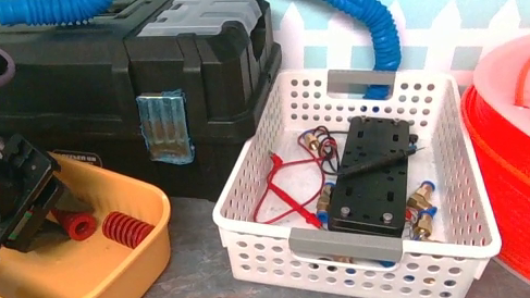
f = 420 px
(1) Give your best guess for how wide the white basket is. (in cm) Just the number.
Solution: 20.1
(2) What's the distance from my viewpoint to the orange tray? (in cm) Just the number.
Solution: 40.1
